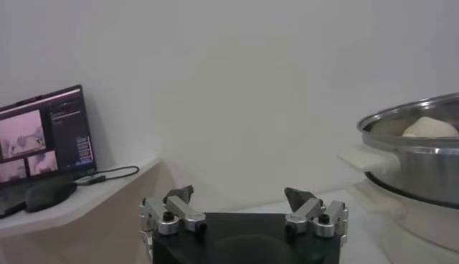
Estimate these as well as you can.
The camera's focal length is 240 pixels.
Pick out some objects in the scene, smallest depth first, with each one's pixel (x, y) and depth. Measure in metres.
1. metal steamer pot: [416, 180], 0.260 m
2. black computer mouse: [44, 196], 0.416 m
3. black laptop: [43, 138], 0.700 m

